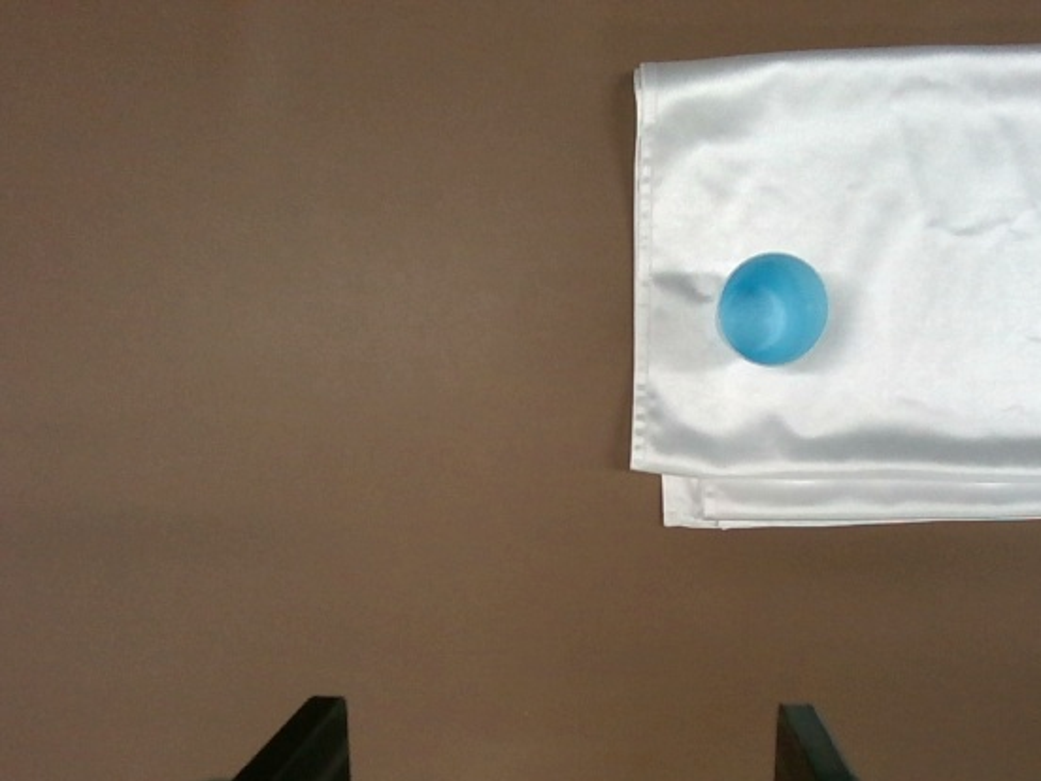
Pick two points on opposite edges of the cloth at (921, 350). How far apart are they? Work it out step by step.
Physical span ≈ 35.6 cm
Opposite edges: (913, 49), (927, 519)
Apparent span = √((927 − 913)² + (519 − 49)²) = 470 px
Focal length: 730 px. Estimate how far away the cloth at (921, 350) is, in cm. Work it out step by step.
Distance = focal length × physical span / apparent span = 730 × 35.6 / 470 = 55.3 cm
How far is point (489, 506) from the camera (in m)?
0.602
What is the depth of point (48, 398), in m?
0.603
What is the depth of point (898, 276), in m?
0.565
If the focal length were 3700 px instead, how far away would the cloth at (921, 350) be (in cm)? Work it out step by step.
Distance = focal length × physical span / apparent span = 3700 × 35.6 / 470 = 280.3 cm
